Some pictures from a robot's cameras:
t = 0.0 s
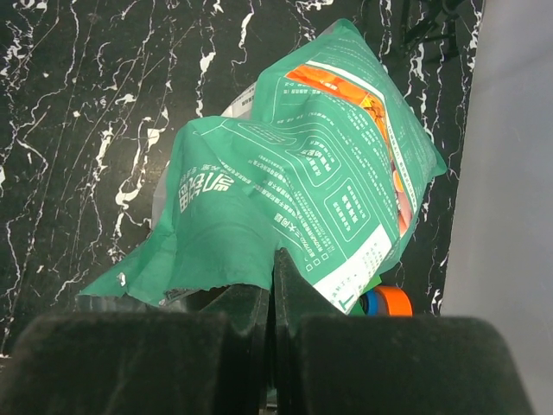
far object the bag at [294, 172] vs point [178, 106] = point [178, 106]
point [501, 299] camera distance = 413 mm
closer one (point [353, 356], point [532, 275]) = point [353, 356]
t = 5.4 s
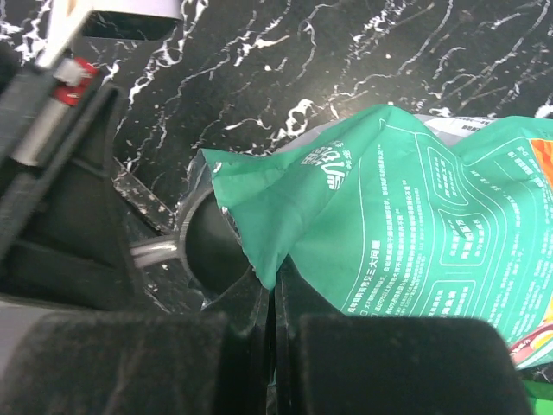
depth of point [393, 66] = 350 mm
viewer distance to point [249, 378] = 53 mm
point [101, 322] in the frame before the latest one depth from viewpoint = 33 mm
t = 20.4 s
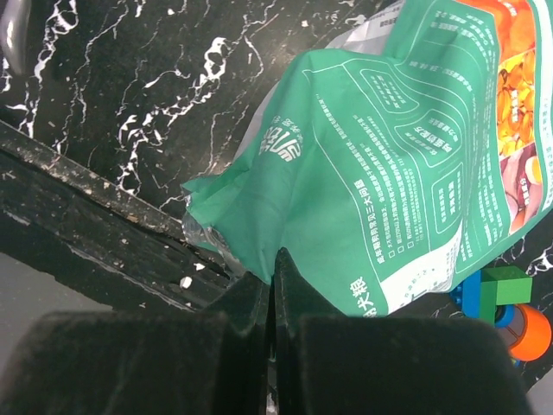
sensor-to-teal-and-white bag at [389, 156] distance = 158 mm
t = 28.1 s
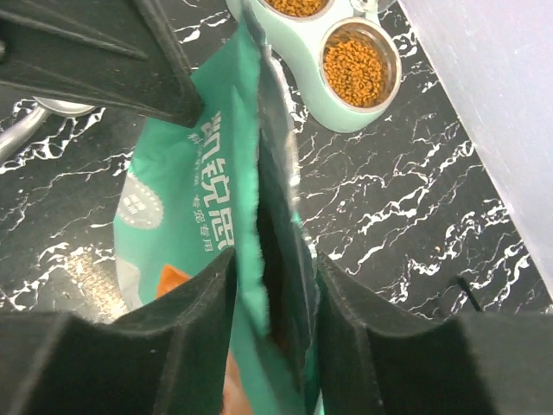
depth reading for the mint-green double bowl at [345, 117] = 485 mm
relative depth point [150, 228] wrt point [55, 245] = -189 mm
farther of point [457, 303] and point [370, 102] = point [457, 303]
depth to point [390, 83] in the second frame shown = 353 mm
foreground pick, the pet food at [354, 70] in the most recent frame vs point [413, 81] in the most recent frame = the pet food at [354, 70] in the most recent frame
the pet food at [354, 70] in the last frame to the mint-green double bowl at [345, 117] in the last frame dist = 74 mm
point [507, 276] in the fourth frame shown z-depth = 637 mm
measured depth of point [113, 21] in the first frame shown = 372 mm
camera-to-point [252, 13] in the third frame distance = 340 mm
